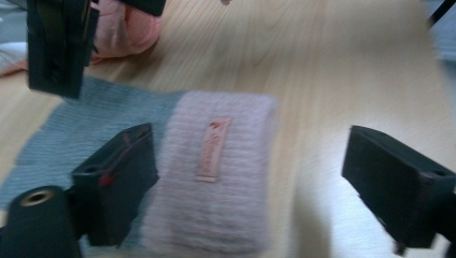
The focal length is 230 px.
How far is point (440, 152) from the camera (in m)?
0.13
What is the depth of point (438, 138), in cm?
13.5
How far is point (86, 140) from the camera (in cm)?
14.9
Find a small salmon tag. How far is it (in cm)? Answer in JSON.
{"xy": [217, 129], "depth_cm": 13.4}
